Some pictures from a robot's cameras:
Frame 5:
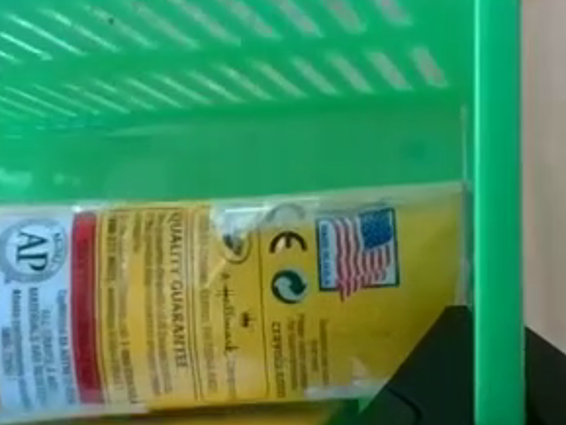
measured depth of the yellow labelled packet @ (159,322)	133 mm
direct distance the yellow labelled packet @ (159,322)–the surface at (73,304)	18 mm
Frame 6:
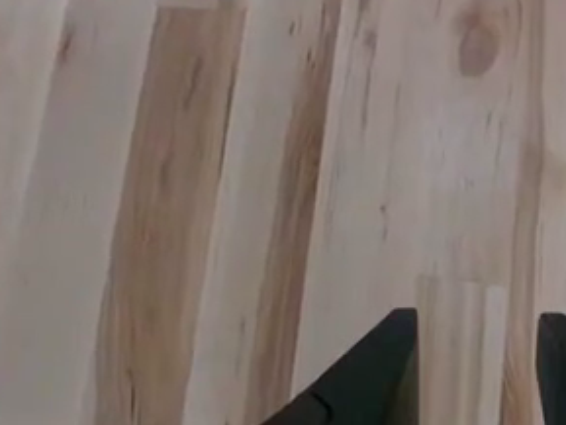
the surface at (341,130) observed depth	291 mm
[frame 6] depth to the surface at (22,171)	323 mm
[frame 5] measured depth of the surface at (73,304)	138 mm
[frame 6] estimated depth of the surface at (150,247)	300 mm
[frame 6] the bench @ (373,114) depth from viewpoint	289 mm
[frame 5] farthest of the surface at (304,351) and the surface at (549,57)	the surface at (549,57)
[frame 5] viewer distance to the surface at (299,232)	129 mm
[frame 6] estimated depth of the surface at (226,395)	278 mm
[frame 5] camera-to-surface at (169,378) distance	132 mm
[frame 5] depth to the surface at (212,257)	132 mm
